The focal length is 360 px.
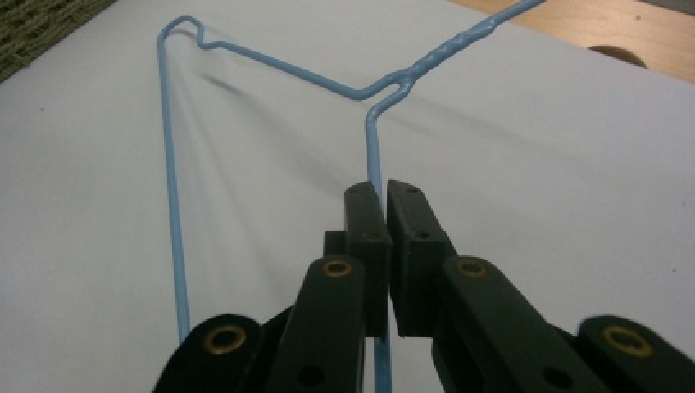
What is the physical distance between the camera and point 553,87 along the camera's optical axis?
0.23 metres

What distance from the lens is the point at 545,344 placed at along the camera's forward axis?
5.3 centimetres

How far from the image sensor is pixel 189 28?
273mm

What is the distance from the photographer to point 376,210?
92 mm

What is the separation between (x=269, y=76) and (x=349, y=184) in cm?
10.3

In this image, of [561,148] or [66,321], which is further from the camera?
[561,148]

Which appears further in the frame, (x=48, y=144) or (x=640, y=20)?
(x=640, y=20)

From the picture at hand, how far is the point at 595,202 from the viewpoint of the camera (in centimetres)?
19.2

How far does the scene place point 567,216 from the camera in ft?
0.62

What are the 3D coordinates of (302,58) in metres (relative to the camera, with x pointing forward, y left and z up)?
(0.252, 0.031, 0.098)

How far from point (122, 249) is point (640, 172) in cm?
29.1

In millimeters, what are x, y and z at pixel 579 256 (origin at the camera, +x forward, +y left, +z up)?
(179, -118, -30)

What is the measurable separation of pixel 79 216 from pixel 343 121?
0.17 metres

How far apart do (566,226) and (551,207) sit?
0.041 ft

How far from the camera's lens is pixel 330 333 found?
0.06m

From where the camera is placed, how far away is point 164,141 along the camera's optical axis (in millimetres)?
225

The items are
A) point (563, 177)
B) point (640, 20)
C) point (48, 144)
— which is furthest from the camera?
point (640, 20)
